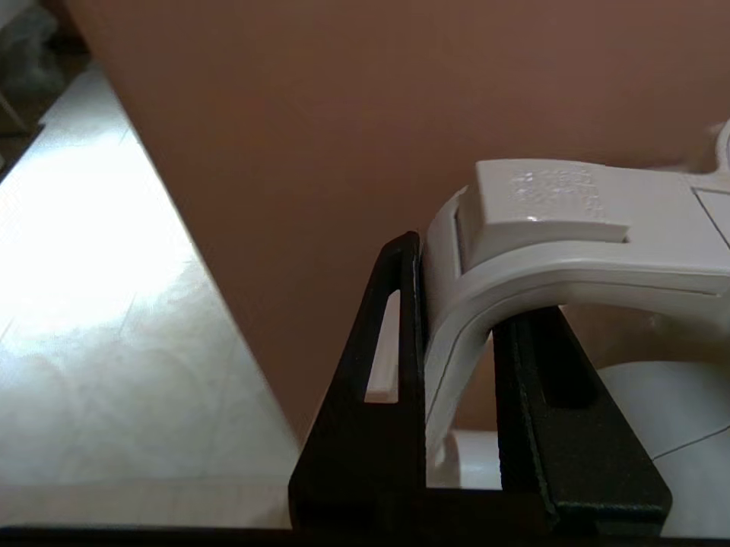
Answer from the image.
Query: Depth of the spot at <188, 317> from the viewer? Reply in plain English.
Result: Seen from the camera, the spot at <188, 317> lies at a depth of 51.6 inches.
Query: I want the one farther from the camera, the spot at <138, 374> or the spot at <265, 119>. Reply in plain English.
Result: Measured from the camera, the farther of the spot at <138, 374> and the spot at <265, 119> is the spot at <138, 374>.
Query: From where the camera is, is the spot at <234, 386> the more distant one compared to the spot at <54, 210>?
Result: no
